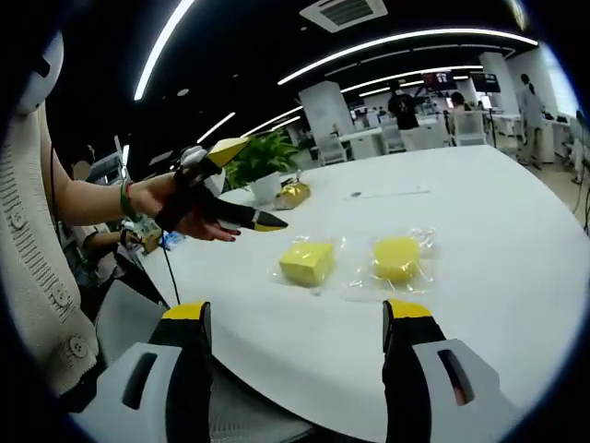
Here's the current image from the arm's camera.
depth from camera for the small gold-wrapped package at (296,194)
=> 74.3 cm
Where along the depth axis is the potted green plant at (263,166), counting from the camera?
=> 83.9 cm
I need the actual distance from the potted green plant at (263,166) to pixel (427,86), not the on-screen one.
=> 319.8 cm
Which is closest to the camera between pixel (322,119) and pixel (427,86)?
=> pixel (427,86)
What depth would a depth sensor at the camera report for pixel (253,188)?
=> 90.3 cm
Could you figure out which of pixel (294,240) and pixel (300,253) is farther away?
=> pixel (294,240)
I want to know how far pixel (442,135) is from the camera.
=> 220.1 cm
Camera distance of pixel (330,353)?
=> 19.8 cm
